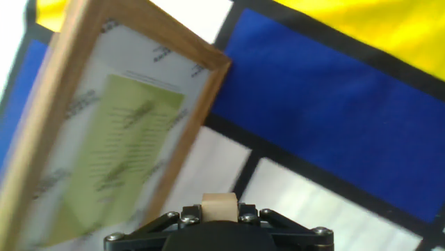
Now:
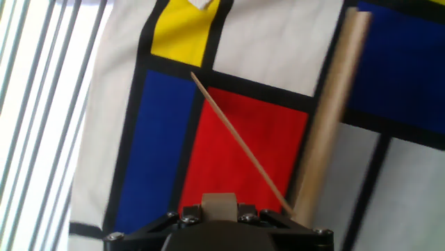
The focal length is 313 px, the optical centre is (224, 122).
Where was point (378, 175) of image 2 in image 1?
[243, 195]
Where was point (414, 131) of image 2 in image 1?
[286, 154]
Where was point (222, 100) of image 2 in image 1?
hidden
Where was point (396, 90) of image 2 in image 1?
[272, 106]
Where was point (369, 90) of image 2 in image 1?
[245, 101]
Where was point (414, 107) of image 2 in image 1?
[289, 127]
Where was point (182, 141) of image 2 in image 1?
hidden
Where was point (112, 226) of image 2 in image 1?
out of view
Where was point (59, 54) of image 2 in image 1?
out of view
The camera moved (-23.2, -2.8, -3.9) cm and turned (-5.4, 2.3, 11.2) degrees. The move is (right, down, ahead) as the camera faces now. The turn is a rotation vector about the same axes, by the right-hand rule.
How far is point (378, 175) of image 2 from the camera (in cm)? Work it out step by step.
Same point in image 1: (243, 195)
Lens distortion: small
Corrected for the turn = (243, 195) rotated by (5.4, -2.3, -11.2) degrees = (241, 161)
Disparity in x = 241 - 378 = -137 px
Pixels from centre = 241 - 224 = 17 px
Depth = (focal length * move right - pixels from centre * move ahead) / disparity = (313 * (-23.2) - 17 * (-3.9)) / (-137) = (-7261.6 - (-66.3)) / (-137) = -7195.3 / (-137) = 52.5 cm
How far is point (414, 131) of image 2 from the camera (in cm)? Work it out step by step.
Same point in image 1: (286, 154)
Lens distortion: small
Corrected for the turn = (286, 154) rotated by (5.4, -2.3, -11.2) degrees = (275, 113)
Disparity in x = 275 - 414 = -139 px
Pixels from centre = 275 - 224 = 51 px
Depth = (focal length * move right - pixels from centre * move ahead) / disparity = (313 * (-23.2) - 51 * (-3.9)) / (-139) = (-7261.6 - (-198.9)) / (-139) = -7062.7 / (-139) = 50.8 cm
